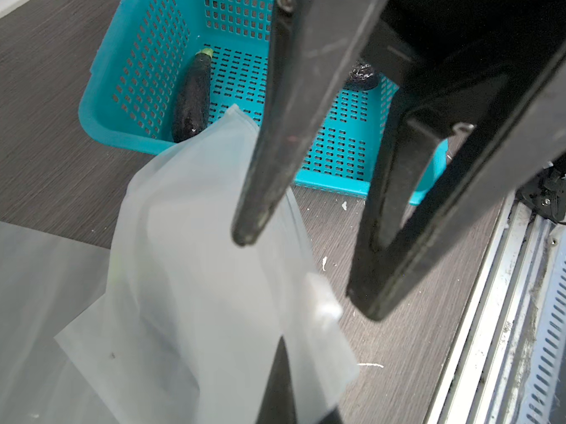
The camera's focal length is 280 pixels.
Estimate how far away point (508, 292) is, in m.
0.367
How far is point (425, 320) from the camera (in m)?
0.340
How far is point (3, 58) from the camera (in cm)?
36.3
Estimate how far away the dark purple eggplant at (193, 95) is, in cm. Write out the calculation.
Physical size ≈ 3.6 cm
Opposite edges: (178, 93), (209, 97)
Size in pixels = √((209 - 178)² + (97 - 93)²) = 31 px
Depth = focal length · physical size / size in pixels = 280 · 3.6 / 31 = 32.5 cm
